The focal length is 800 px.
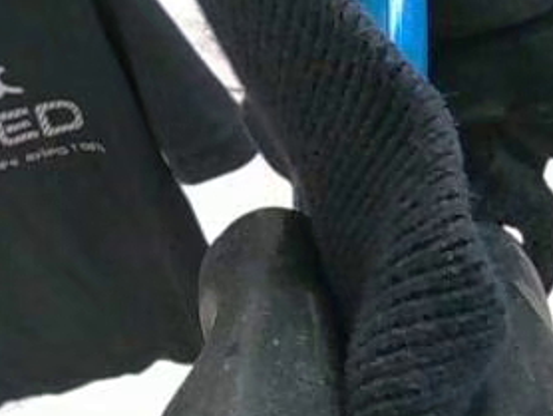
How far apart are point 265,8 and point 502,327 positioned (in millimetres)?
33

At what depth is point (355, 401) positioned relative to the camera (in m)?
0.059

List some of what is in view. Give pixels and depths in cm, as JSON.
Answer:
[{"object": "ribbed collar", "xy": [416, 239], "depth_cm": 6.1}]

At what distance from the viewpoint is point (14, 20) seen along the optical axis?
1.571ft

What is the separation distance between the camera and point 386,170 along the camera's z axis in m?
0.064

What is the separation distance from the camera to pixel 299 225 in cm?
8.0

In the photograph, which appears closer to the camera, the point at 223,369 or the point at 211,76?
the point at 223,369

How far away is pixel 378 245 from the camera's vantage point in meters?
0.064

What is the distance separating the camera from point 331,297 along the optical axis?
71mm

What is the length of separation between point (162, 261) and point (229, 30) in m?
0.588

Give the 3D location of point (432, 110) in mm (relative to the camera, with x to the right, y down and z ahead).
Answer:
(12, -8, 63)

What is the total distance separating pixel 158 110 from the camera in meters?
0.532

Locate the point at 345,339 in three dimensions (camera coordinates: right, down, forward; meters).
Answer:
(0.006, 0.011, 0.067)

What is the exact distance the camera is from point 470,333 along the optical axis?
0.059 meters

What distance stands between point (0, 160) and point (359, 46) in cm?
55.4

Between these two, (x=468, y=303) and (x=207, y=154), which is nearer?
(x=468, y=303)

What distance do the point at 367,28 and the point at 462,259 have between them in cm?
2.0
